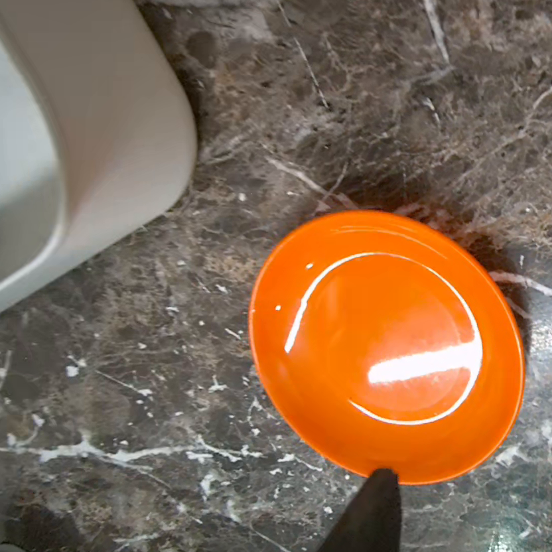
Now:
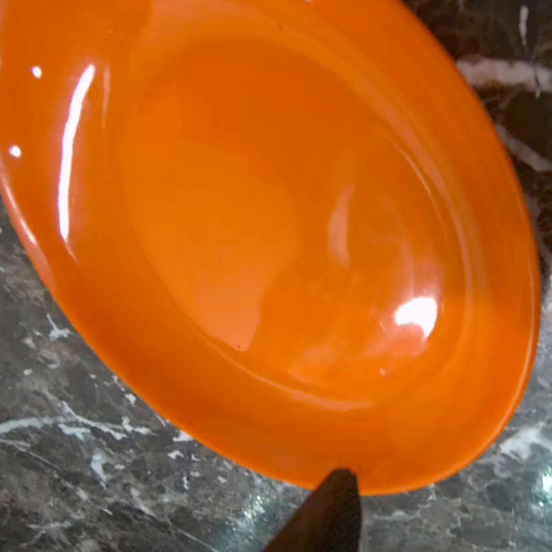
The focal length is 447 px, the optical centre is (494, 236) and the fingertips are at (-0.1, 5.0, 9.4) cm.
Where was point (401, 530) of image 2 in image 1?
[427, 519]
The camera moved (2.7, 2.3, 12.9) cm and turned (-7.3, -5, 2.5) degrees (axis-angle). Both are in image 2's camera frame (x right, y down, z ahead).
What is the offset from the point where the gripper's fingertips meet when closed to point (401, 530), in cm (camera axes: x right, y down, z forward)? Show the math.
In image 1: (427, 519)
Lens distortion: small, but non-square pixels can throw off triangulation
Estimated depth ≈ 17.7 cm
Right of the camera ≈ -3.7 cm
Down from the camera ≈ 10.9 cm
Offset = (right, down, depth) − fingertips = (-3.7, 10.9, 17.7) − (-0.1, 5.0, 9.4) = (-3.6, 5.9, 8.3) cm
If I closed now, would that point be between the fingertips? no
